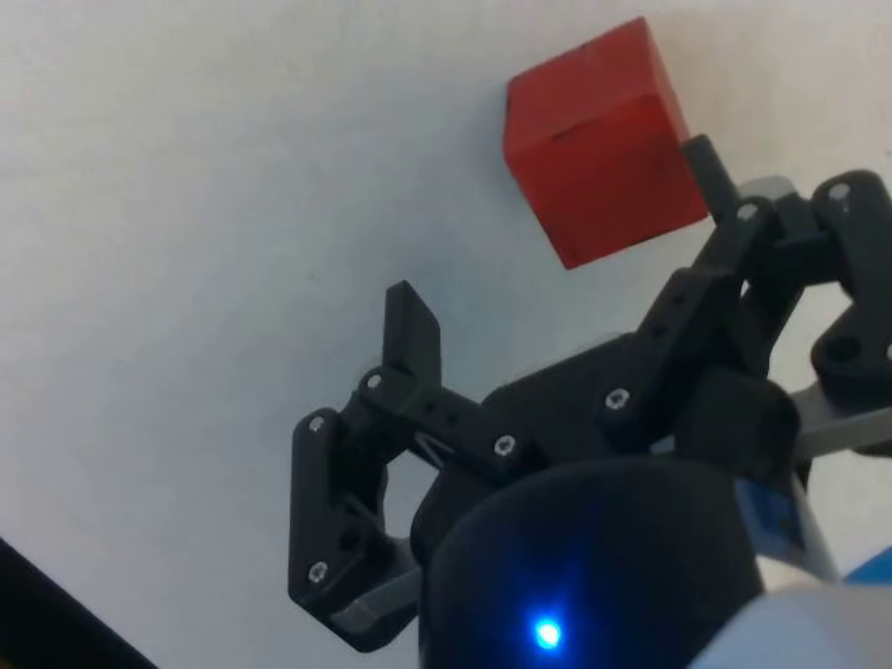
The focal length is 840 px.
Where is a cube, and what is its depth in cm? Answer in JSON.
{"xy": [601, 144], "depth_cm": 24.2}
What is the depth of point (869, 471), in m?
0.41
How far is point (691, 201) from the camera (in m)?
0.25
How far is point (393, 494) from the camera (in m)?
0.46
